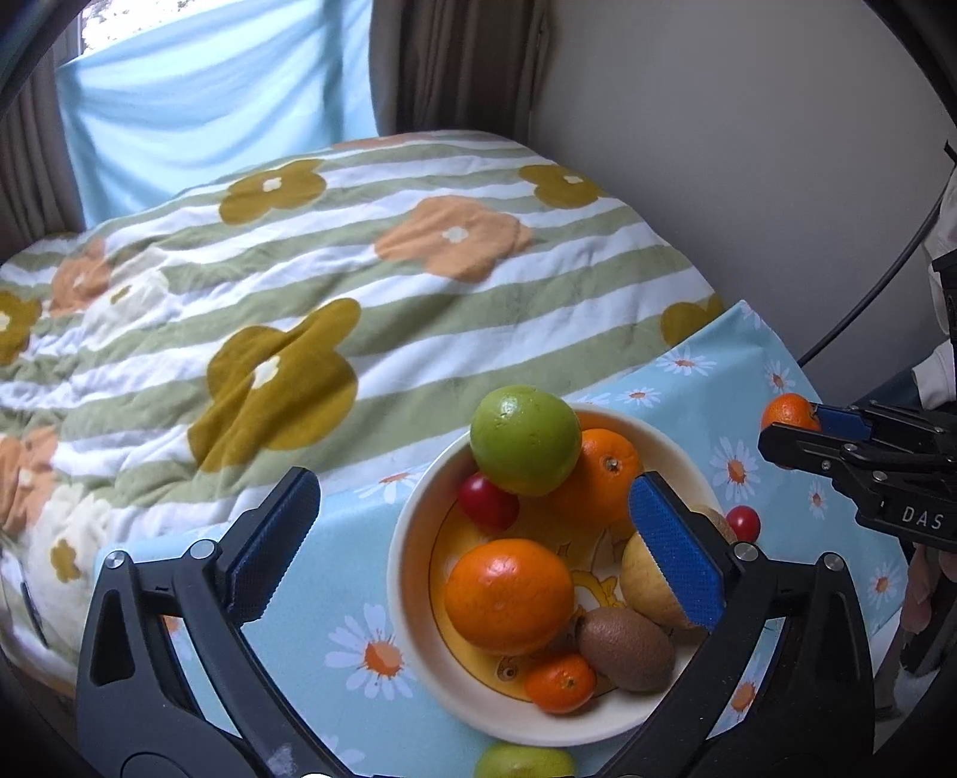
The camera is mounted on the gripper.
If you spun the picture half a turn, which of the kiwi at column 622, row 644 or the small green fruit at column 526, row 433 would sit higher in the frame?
The kiwi
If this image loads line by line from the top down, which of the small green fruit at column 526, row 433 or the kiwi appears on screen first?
The small green fruit
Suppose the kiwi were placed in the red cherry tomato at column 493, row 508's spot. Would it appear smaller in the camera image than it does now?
Yes
